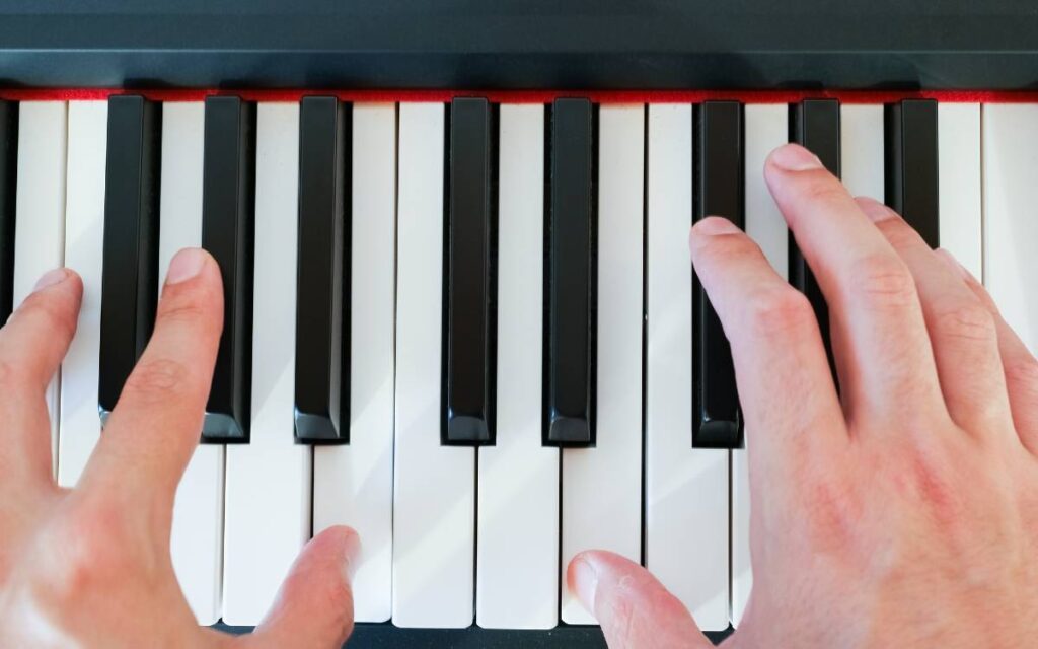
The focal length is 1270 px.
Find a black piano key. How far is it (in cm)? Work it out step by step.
Pixel: (571, 276)
Edge pixels: (568, 444), (571, 98)
Apparent size = √((571 - 568)² + (444 - 98)²) = 346 px
True size ≈ 9.5 cm
Distance from the camera = focal length × true size / apparent size = 1270 × 9.5 / 346 = 34.9 cm
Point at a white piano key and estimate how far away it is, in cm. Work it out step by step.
Pixel: (671, 391)
Edge pixels: (662, 104), (703, 629)
Apparent size = √((703 - 662)² + (629 - 104)²) = 527 px
True size ≈ 14.8 cm
Distance from the camera = focal length × true size / apparent size = 1270 × 14.8 / 527 = 35.7 cm
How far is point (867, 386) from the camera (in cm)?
32.2
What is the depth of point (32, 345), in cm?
34.0
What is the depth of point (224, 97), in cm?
35.3
